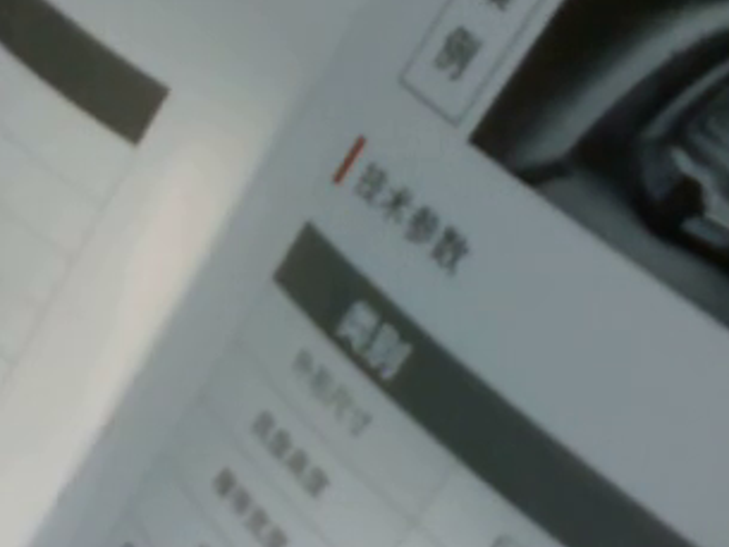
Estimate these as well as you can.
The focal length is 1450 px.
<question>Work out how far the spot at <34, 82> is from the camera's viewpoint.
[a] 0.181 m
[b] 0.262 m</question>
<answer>a</answer>
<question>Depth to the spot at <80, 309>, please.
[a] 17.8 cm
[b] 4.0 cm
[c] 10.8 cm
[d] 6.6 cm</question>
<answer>a</answer>
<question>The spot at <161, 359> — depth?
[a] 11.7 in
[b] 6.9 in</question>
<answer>b</answer>
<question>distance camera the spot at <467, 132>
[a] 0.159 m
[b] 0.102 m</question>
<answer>a</answer>
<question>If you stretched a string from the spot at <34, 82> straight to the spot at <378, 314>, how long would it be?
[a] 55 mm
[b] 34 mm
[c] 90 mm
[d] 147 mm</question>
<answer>a</answer>
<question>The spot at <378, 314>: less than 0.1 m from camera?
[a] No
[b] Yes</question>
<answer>a</answer>
